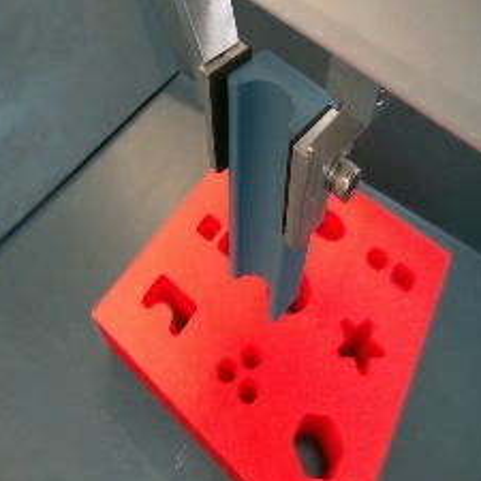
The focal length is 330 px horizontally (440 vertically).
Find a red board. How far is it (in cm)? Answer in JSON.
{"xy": [332, 379], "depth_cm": 25.6}
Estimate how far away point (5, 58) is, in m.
0.364
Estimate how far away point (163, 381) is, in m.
0.251
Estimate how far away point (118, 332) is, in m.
0.266
